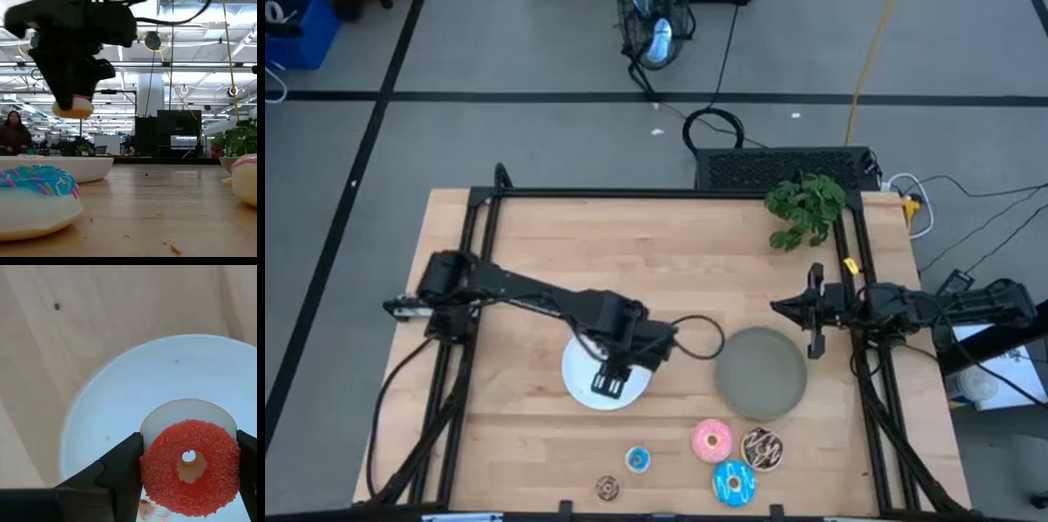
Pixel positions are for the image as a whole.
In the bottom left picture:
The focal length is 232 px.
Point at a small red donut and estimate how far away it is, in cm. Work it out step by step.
Position in the image: (189, 467)
Edge pixels: (141, 468), (238, 468)
Size in the image = 238 − 141 = 97 px
Physical size ≈ 3.6 cm
Depth = focal length × physical size ÷ size in the image = 232 × 3.6 ÷ 97 = 8.6 cm
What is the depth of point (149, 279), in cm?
16.2
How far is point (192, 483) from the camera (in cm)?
8.5
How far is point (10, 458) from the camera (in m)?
0.19
